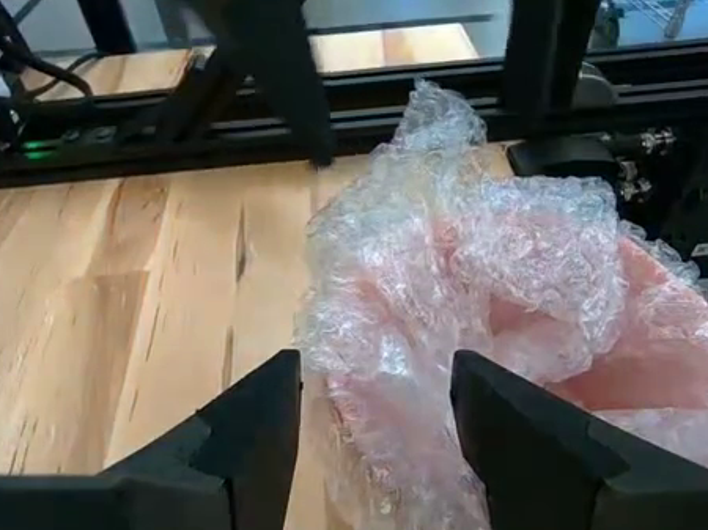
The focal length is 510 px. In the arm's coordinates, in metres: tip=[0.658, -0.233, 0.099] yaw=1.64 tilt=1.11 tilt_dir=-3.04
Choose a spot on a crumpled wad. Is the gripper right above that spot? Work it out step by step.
Crumpled wad: at (518, 327)
Where the gripper would land: (382, 421)
Gap right in the image ≈ 0.038 m
Gap up in the image ≈ 0.025 m
Image right, in the arm's axes = (cos(yaw), sin(yaw)) = (cos(1.64), sin(1.64)) = (-0.069, 0.998)
Image up, in the arm's axes = (-sin(yaw), cos(yaw)) = (-0.998, -0.069)
Move = gap right · image right + gap up · image up = 0.038 · (-0.069, 0.998) + 0.025 · (-0.998, -0.069) = (-0.028, 0.036) m
New position = tip + move = (0.658, -0.233) + (-0.028, 0.036) = (0.630, -0.197) m
Length of the move = √((-0.028)² + 0.036²) = 0.046 m
Lined up (within 0.02 m)? 0.046 ≥ 0.02, so no
